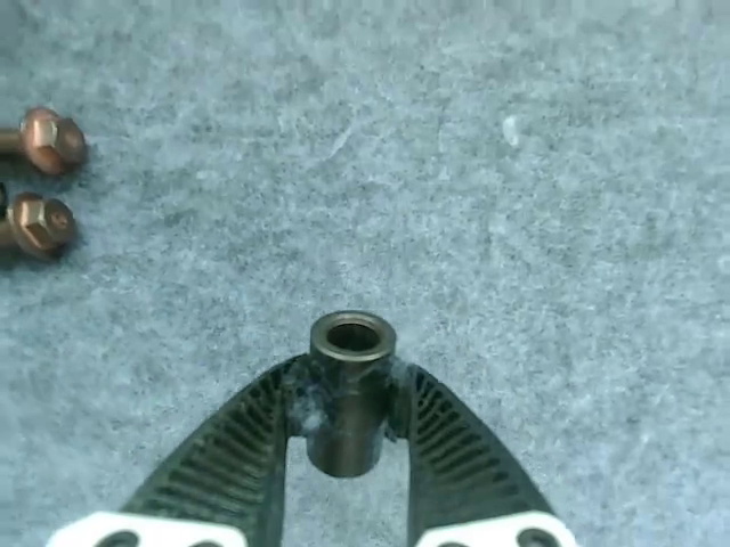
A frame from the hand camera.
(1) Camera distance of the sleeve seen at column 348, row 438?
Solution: Approximately 11.0 centimetres.
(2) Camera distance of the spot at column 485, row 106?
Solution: Approximately 16.2 centimetres.
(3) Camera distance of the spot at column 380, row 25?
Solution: Approximately 16.4 centimetres.
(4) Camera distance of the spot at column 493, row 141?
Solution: Approximately 16.2 centimetres.
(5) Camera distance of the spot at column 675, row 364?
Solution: Approximately 16.0 centimetres.
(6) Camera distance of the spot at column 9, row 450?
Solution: Approximately 16.9 centimetres.
